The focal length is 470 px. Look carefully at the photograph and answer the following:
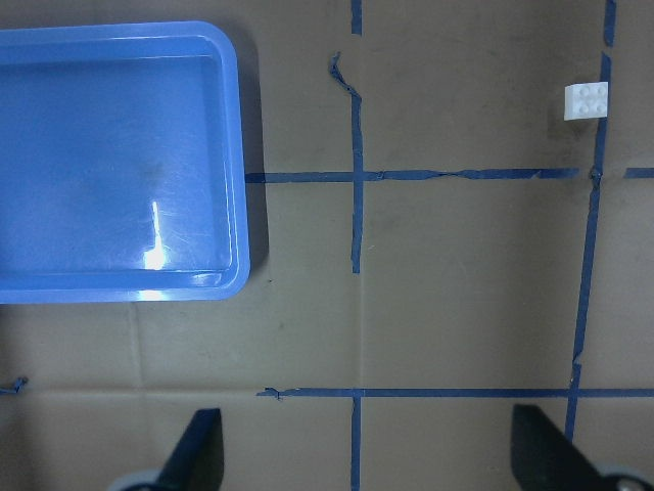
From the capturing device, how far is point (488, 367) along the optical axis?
20.32 inches

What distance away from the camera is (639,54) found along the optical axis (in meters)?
0.45

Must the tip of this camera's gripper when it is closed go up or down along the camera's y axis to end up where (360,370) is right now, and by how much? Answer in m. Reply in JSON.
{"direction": "down", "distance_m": 0.082}

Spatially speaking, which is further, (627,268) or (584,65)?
(627,268)

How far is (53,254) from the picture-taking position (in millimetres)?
509

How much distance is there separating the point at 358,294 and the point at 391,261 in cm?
5.0

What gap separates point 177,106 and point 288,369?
11.87 inches

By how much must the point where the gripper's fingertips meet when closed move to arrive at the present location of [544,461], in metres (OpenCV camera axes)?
(0.044, -0.003, -0.037)

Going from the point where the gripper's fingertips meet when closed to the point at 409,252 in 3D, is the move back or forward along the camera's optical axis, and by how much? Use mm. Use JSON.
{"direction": "forward", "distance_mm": 333}

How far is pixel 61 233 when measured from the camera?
50.4 centimetres

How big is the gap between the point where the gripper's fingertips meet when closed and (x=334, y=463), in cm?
43.5

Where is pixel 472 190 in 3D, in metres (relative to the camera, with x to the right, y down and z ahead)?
(0.141, -0.052, 0.478)

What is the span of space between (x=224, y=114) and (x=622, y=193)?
0.41 m

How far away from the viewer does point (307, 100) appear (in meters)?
0.47

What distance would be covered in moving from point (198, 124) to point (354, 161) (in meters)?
0.16

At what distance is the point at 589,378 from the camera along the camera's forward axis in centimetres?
51.5

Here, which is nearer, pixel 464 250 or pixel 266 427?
pixel 464 250

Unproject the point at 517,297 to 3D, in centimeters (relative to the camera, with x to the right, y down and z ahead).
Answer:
(19.5, 5.8, 49.9)

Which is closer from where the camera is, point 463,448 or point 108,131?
point 108,131

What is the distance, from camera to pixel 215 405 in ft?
1.77

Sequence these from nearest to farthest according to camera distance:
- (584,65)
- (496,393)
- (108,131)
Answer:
(584,65) → (108,131) → (496,393)

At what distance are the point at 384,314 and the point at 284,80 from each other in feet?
0.86

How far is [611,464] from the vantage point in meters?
0.54

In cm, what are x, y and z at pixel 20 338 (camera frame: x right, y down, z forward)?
(-35.3, 10.8, 53.2)

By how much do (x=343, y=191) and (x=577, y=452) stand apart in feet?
1.26

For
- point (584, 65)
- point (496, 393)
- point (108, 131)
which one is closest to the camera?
point (584, 65)

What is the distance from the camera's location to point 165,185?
49.0 centimetres
